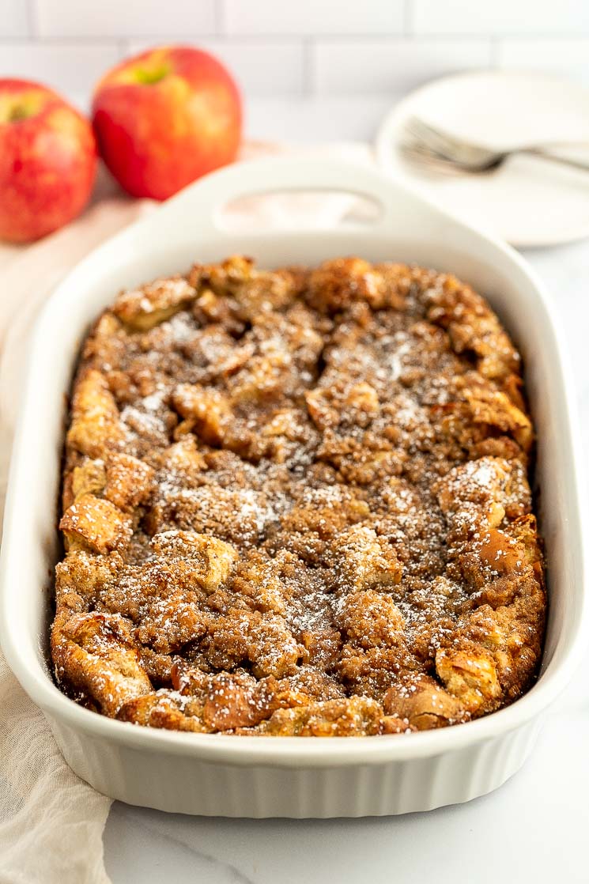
The camera is separated from the surface at (580, 305) by 781 mm.
The camera is separated from the baking dish handle at (285, 180) by 738 mm.
The camera is separated from the surface at (121, 216) by 812 mm.
The camera is separated from the red apple at (166, 119) by 799 mm.
The camera is separated from the surface at (409, 266) by 744 mm.
The camera is separated from the surface at (568, 288) by 790 mm.
